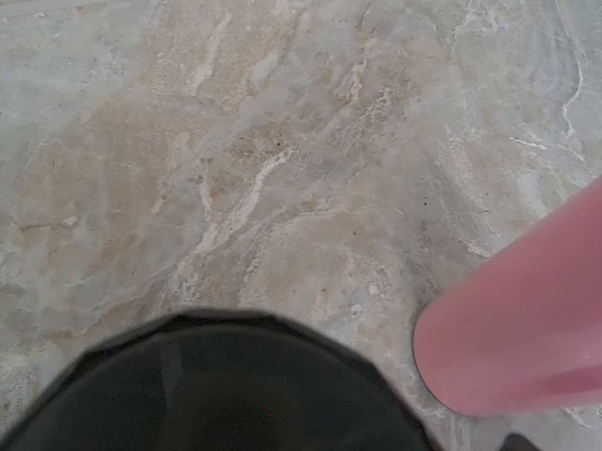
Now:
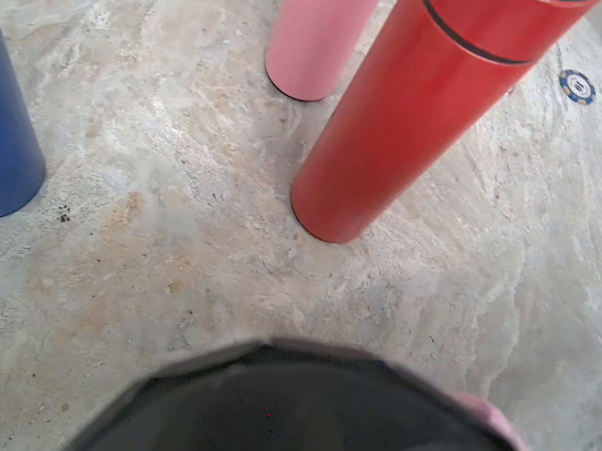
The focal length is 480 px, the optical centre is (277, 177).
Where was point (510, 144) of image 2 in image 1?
out of view
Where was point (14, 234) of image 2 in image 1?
out of view
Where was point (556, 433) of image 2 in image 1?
out of view
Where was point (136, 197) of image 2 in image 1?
out of view
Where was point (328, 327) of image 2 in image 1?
out of view
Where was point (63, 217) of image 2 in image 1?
out of view
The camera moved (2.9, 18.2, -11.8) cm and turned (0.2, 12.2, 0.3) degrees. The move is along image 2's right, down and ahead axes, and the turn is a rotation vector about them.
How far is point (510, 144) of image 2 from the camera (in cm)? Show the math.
Same point in image 1: out of view, so can't triangulate
Depth ≈ 43.6 cm
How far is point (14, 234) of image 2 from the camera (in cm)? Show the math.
Same point in image 1: out of view, so can't triangulate
Depth ≈ 29.9 cm
